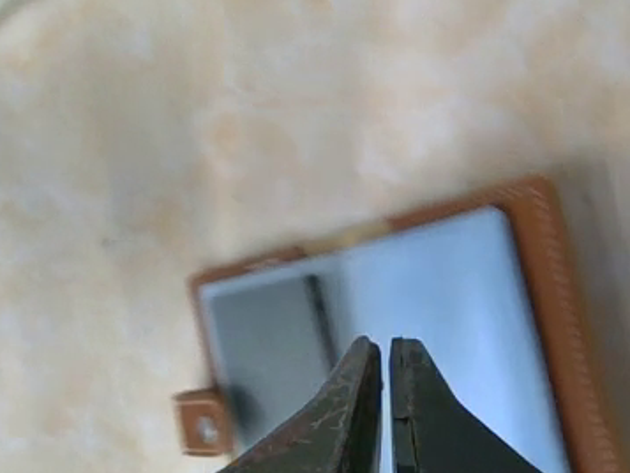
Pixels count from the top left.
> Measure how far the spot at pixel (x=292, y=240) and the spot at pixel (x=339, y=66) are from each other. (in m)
0.059 m
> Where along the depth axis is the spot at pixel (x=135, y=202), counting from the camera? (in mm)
308 mm
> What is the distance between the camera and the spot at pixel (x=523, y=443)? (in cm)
18.3 cm
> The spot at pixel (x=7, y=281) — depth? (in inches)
15.0 in
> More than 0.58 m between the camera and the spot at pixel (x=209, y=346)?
no
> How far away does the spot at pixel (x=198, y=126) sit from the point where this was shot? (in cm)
27.7 cm
